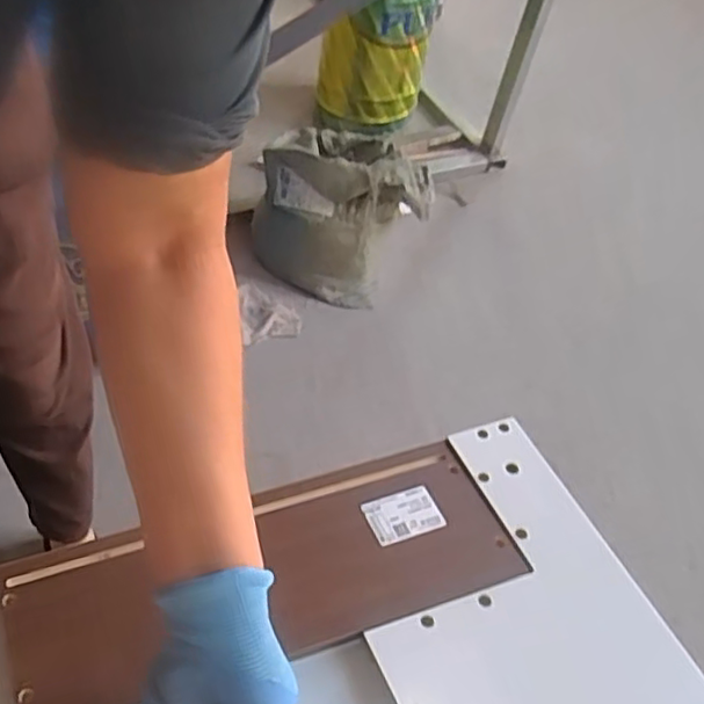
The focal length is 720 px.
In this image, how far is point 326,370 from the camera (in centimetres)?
150.7

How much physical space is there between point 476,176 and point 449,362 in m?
0.689

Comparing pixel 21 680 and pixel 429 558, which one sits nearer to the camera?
pixel 21 680

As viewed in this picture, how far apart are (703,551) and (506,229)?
93.9 centimetres

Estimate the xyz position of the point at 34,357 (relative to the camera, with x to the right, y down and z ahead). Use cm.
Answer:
(-32.9, 0.7, 70.3)

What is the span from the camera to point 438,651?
0.523 meters

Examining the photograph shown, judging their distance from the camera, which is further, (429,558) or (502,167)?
(502,167)

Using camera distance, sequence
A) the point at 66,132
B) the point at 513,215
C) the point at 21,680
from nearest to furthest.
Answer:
the point at 66,132
the point at 21,680
the point at 513,215

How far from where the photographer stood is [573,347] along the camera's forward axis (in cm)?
167.8

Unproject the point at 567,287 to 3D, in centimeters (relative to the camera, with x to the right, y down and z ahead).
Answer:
(51.1, -14.1, 190.1)

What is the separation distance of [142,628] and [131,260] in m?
0.283

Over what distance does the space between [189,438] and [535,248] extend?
5.598ft

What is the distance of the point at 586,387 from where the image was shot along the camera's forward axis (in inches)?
61.90

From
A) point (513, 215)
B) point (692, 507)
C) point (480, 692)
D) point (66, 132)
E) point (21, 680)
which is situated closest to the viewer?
point (66, 132)

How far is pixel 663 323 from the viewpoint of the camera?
1860 mm

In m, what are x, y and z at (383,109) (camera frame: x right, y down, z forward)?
(0.067, -0.645, 2.115)

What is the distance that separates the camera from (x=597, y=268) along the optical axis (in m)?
1.972

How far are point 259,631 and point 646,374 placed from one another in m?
1.473

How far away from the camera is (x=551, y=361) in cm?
161.4

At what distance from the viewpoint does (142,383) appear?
374mm

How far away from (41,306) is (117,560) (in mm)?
302

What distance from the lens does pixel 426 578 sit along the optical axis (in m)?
0.568

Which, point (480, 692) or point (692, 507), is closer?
point (480, 692)
